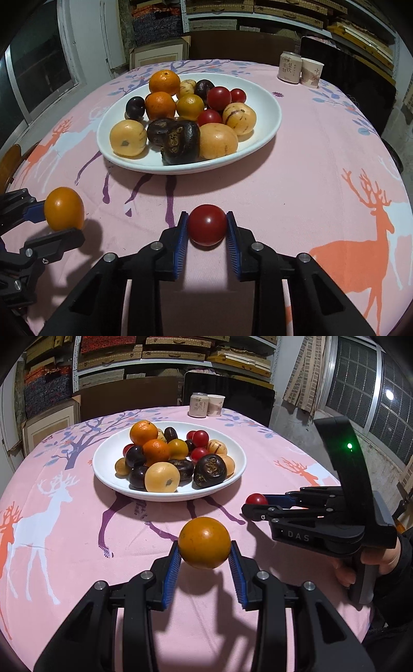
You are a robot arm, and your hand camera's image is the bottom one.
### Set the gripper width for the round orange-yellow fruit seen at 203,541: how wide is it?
~3.7 cm.

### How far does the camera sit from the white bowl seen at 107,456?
~22.6 cm.

